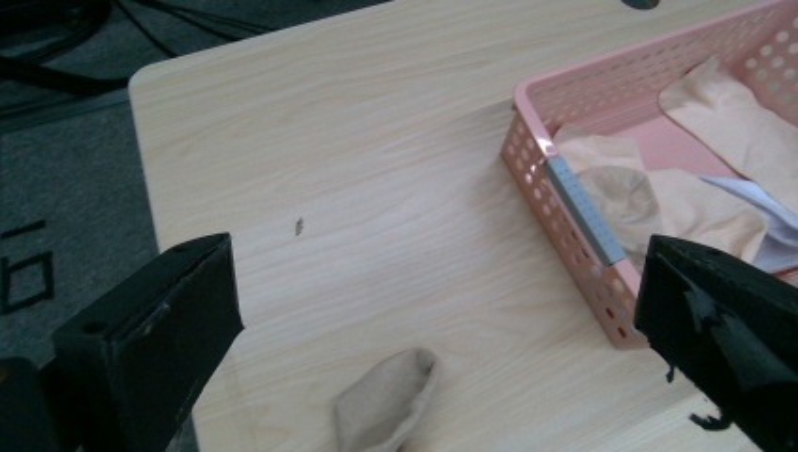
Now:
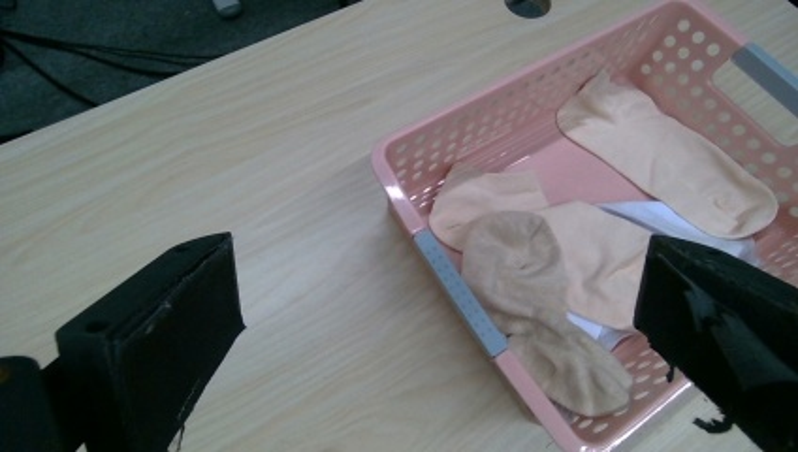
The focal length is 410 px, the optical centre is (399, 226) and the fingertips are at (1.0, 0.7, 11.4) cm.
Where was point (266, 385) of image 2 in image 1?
[384, 282]
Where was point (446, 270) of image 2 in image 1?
[575, 189]
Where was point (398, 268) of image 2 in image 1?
[505, 204]
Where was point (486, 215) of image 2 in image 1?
[593, 168]
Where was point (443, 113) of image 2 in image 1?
[571, 68]
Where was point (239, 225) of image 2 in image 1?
[369, 149]
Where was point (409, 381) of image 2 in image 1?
[510, 298]
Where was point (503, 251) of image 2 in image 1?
[604, 201]
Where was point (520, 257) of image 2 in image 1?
[617, 209]
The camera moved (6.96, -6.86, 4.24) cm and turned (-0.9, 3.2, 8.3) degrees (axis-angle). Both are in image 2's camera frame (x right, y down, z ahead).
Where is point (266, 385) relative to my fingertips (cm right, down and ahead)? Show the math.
Same point in image 1: (384, 282)
Lens distortion: small
Without the rotation = (384, 282) rotated by (0.9, -3.2, -8.3) degrees = (369, 279)
Shift in y = 279 - 385 = -106 px
Pixels from centre = 279 - 226 = 53 px
Depth = (focal length * move down - pixels from centre * move ahead) / shift = (410 * (-6.86) - 53 * 4.24) / (-106) = (-2812.6 - 224.72) / (-106) = -3037.32 / (-106) = 28.7 cm
Right of the camera = (x - centre x) * depth / focal length = (266 - 399) * 28.7 / 410 = -9.3 cm
Down from the camera = (y - centre y) * depth / focal length = (385 - 226) * 28.7 / 410 = 11.1 cm
From the fingertips = (right, down, depth) - fingertips = (-9.3, 11.1, 28.7) - (1.0, 0.7, 11.4) = (-10.3, 10.4, 17.3) cm
Between the fingers? no
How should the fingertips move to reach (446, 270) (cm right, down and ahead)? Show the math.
Same point in image 1: (575, 189)
Lens distortion: small
Without the rotation = (575, 189) rotated by (0.9, -3.2, -8.3) degrees = (541, 160)
Shift in y = 160 - 270 = -110 px
Pixels from centre = 160 - 226 = -66 px
Depth = (focal length * move down - pixels from centre * move ahead) / shift = (410 * (-6.86) - (-66) * 4.24) / (-110) = (-2812.6 - (-279.84)) / (-110) = -2532.76 / (-110) = 23.0 cm
Right of the camera = (x - centre x) * depth / focal length = (446 - 399) * 23.0 / 410 = 2.6 cm
Down from the camera = (y - centre y) * depth / focal length = (270 - 226) * 23.0 / 410 = 2.5 cm
From the fingertips = (right, down, depth) - fingertips = (2.6, 2.5, 23.0) - (1.0, 0.7, 11.4) = (1.6, 1.8, 11.6) cm
Between the fingers? no
